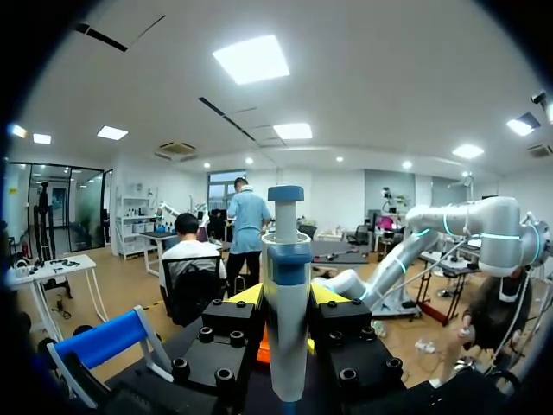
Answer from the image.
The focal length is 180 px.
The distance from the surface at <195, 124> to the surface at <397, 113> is 3.2 m.
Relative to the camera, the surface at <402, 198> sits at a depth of 2.0 m.
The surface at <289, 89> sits 1.8 m from the camera.
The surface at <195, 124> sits 2.5 m from the camera.
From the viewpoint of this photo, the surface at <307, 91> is 1.8 m away.
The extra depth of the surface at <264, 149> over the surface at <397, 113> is 1.9 m.
